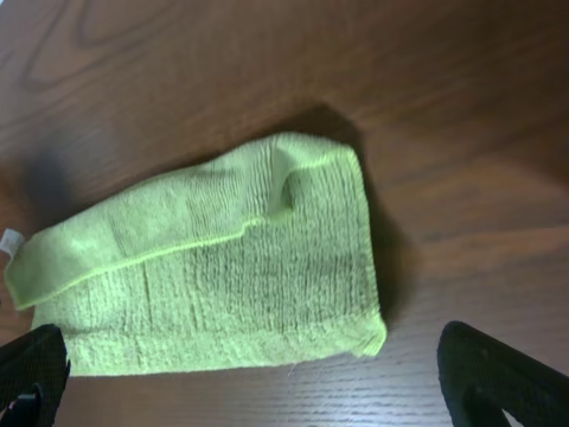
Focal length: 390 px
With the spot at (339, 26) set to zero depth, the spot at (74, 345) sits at 0.07 m.
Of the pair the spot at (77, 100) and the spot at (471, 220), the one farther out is the spot at (77, 100).
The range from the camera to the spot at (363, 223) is 0.18 m.
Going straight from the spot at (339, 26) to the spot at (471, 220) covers 0.11 m.
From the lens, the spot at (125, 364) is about 0.25 m away.
